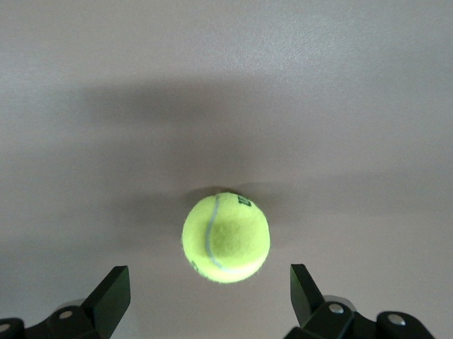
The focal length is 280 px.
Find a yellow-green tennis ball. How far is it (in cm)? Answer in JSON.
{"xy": [225, 231], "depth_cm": 18.8}
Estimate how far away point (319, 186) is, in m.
0.230
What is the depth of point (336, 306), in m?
0.105
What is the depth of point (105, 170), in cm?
23.1
